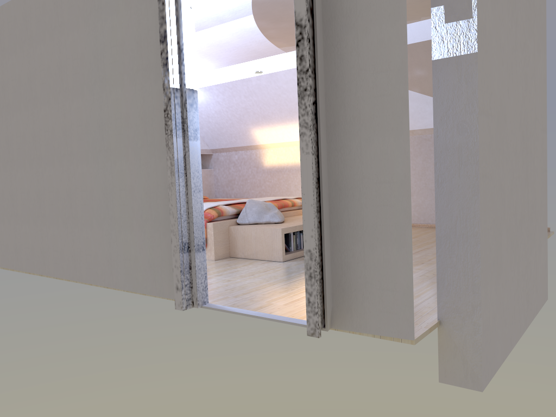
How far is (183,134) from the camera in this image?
2.86m

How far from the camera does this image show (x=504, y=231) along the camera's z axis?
2714mm

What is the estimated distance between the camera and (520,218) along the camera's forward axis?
3054 mm

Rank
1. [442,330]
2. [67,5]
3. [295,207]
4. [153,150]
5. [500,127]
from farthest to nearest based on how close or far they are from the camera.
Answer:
[295,207]
[67,5]
[153,150]
[500,127]
[442,330]

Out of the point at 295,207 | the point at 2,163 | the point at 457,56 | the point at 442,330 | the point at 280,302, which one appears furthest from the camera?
the point at 295,207

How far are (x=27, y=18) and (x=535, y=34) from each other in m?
4.00

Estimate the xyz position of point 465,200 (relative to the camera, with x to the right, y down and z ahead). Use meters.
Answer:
(0.91, -0.04, 2.34)

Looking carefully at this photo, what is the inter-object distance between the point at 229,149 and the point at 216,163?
439mm

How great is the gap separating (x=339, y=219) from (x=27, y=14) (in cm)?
336

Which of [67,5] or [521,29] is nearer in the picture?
[521,29]

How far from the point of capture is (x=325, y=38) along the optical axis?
7.67 feet

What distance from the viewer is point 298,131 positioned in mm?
7348

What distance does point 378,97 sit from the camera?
86.3 inches

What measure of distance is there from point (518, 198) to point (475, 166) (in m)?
0.90

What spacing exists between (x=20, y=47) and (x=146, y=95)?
1785 millimetres

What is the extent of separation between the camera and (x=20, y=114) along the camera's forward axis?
4.24 metres

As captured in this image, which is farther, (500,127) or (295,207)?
(295,207)

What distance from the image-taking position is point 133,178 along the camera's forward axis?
334 cm

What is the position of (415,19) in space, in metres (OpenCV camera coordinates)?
(1.46, -2.02, 5.14)

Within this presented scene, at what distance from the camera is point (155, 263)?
327 centimetres

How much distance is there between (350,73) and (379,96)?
0.19 m

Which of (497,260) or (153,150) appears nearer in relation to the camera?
(497,260)

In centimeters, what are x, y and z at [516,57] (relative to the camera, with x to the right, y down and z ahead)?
(145, -92, 293)
